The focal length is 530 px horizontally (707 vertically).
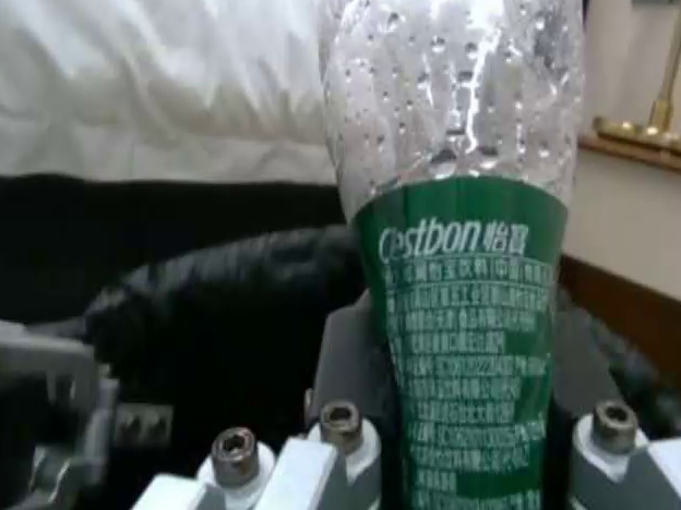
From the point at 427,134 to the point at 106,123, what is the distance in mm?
538

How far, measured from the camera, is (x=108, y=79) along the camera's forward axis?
55.4 cm

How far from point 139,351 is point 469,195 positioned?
151 mm

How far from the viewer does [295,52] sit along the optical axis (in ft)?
2.298

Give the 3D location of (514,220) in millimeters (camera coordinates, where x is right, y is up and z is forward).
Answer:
(30, 4, 89)

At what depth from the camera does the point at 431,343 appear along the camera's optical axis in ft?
0.295

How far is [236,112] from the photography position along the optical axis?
2.141 ft

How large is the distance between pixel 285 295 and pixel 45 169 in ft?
1.382

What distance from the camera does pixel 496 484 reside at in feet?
0.278

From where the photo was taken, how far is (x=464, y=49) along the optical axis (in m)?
0.093

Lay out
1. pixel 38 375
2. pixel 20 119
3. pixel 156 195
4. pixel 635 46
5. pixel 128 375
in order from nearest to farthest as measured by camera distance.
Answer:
pixel 38 375 → pixel 128 375 → pixel 20 119 → pixel 156 195 → pixel 635 46

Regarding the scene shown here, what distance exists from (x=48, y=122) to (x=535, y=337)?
54.7 centimetres

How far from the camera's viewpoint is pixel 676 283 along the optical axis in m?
0.796

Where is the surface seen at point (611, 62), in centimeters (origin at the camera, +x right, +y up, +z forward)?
(62.6, 33.5, 119.1)

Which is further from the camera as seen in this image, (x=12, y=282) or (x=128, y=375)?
(x=12, y=282)

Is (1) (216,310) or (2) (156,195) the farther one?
(2) (156,195)

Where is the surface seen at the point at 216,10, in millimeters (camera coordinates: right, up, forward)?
(-137, 205, 633)

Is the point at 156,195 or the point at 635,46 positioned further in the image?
the point at 635,46

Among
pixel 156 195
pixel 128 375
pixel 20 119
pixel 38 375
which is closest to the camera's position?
pixel 38 375

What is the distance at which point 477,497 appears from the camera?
8.5cm

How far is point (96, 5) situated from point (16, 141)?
12.0 cm

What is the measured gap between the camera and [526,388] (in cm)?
8.6

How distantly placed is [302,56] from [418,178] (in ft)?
2.115
